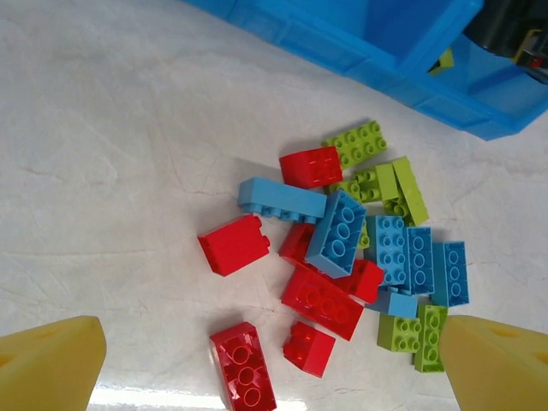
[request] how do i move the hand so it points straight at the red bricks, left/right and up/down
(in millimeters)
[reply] 17 millimeters to the left / 140 millimeters down.
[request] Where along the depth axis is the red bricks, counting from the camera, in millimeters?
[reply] 245 millimeters.
